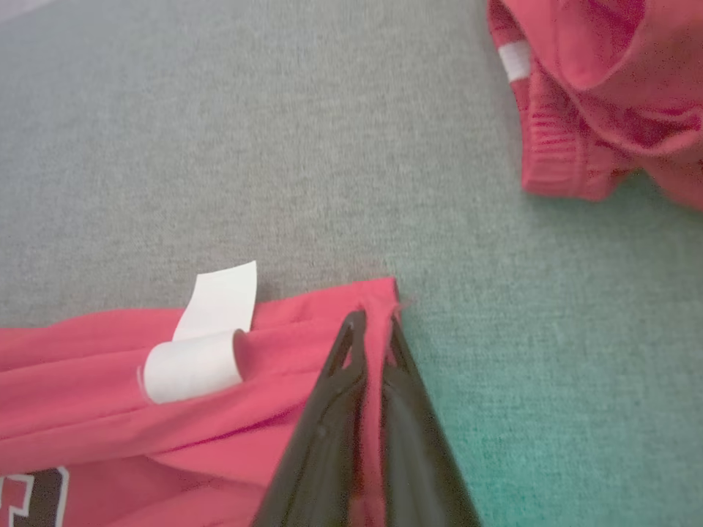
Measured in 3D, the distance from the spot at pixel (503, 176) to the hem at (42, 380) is 188 mm.
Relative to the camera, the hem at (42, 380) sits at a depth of 127 mm.
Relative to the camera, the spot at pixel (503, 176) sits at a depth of 141 mm.
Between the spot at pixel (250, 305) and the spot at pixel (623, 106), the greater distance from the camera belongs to the spot at pixel (250, 305).
